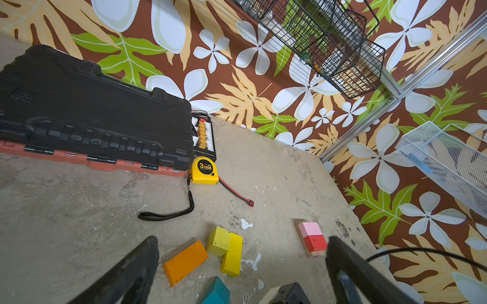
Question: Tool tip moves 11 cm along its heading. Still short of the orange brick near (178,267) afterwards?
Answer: No

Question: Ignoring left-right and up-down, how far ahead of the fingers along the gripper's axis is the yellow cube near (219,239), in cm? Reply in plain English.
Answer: Only counting the approach direction, the yellow cube near (219,239) is forward of the fingertip plane by 12.4 cm.

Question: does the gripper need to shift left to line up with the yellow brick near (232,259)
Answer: Yes

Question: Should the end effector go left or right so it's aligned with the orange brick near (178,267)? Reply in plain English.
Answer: Relative to the end effector, the orange brick near (178,267) falls on the left.

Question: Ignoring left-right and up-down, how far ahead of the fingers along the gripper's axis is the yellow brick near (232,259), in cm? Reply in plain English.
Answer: The forward offset of the yellow brick near (232,259) from the gripper's fingertips along the tool axis is 11.5 cm.

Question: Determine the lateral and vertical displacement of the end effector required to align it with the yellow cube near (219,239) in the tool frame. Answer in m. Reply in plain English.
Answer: To center the yellow cube near (219,239) on the tool axis, the gripper moves 0.035 m to the left and 0.154 m down.

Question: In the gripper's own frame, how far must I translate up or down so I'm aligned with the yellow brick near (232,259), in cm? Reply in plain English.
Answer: The gripper's vertical error to the yellow brick near (232,259), expressed in its own frame, is 18.8 cm down.

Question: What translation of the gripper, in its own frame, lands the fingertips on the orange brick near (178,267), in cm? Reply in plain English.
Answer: The fingertips will meet the orange brick near (178,267) after a gripper-frame move of 8.5 cm to the left, 15.1 cm down and 8.1 cm forward.

